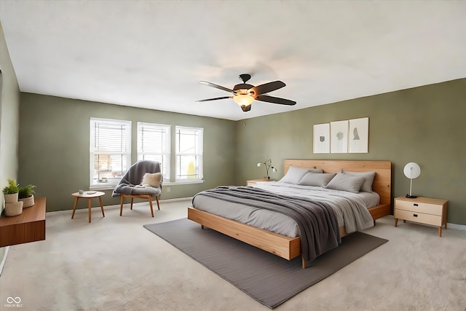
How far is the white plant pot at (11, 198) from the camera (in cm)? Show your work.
Edge pixels: (4, 197), (18, 197)
Actual size ≈ 12.8 cm
Apparent size = 18 − 4 = 14 px
Focal length ≈ 250 px
Depth = focal length × actual size / apparent size = 250 × 12.8 / 14 = 228.6 cm
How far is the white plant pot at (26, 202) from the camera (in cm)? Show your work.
Edge pixels: (19, 200), (33, 195)
Actual size ≈ 16.3 cm
Apparent size = √((33 − 19)² + (200 − 195)²) = 15 px
Depth = focal length × actual size / apparent size = 250 × 16.3 / 15 = 271.7 cm
